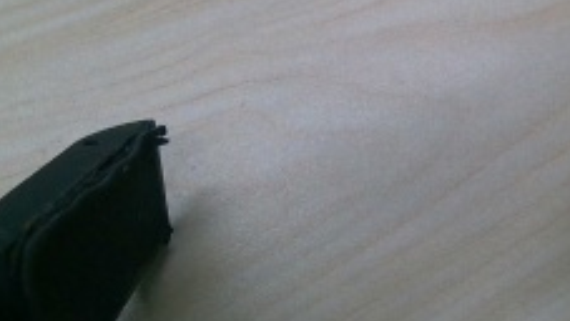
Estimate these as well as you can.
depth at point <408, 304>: 9.3cm.
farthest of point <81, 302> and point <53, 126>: Point <53, 126>.
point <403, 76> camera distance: 11.0cm.
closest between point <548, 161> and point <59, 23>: Point <548, 161>.
